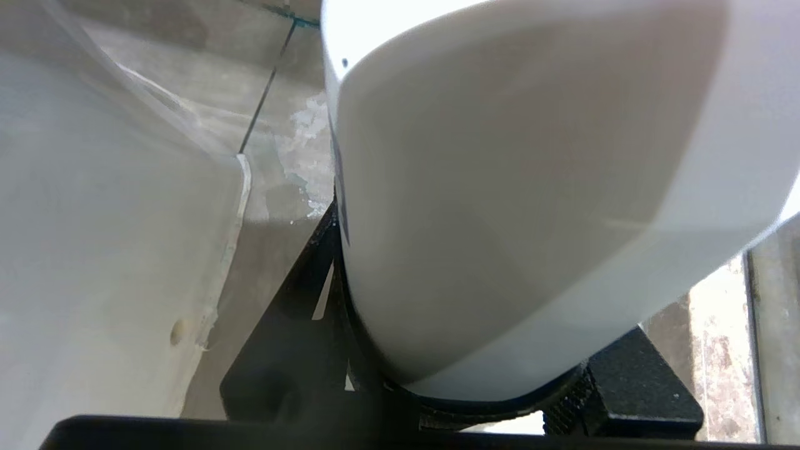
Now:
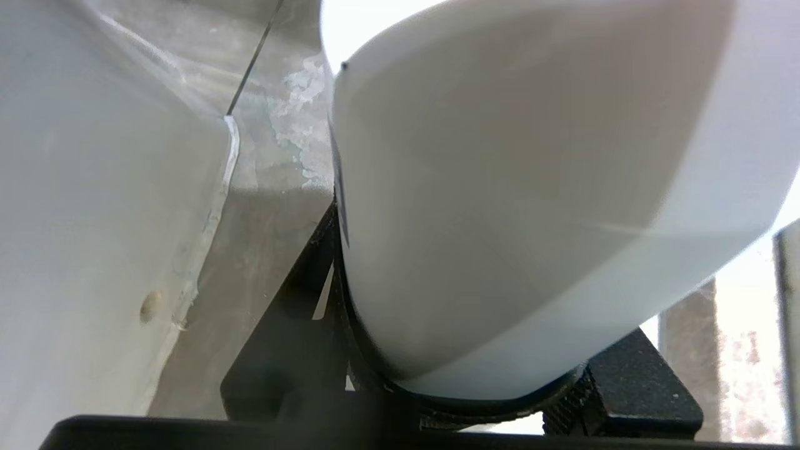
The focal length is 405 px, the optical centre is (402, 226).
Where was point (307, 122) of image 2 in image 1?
[312, 157]
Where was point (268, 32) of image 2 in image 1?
[274, 75]
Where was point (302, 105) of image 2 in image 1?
[307, 142]
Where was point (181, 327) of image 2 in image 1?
[204, 348]
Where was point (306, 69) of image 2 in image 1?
[309, 108]
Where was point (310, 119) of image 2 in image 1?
[315, 154]
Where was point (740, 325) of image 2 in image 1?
[712, 331]
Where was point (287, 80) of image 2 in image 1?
[292, 118]
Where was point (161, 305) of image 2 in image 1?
[187, 330]
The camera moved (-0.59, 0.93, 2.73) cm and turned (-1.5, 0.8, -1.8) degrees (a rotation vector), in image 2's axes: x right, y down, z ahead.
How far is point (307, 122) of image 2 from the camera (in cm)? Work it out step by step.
Same point in image 1: (312, 157)
Lens distortion: small
Without the rotation = (312, 157) rotated by (1.5, -0.8, 1.8) degrees = (308, 143)
Shift in y = 143 - 122 = 21 px
Pixels from centre = 143 - 226 = -83 px
Depth = (focal length · move down - pixels from centre · move ahead) / shift = (405 · 0.93 - (-83) · 2.73) / 21 = (376.65 - (-226.59)) / 21 = 603.24 / 21 = 28.7 cm
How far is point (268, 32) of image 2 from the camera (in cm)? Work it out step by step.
Same point in image 1: (274, 75)
Lens distortion: small
Without the rotation = (274, 75) rotated by (1.5, -0.8, 1.8) degrees = (271, 58)
Shift in y = 58 - 32 = 26 px
Pixels from centre = 58 - 226 = -168 px
Depth = (focal length · move down - pixels from centre · move ahead) / shift = (405 · 0.93 - (-168) · 2.73) / 26 = (376.65 - (-458.64)) / 26 = 835.29 / 26 = 32.1 cm
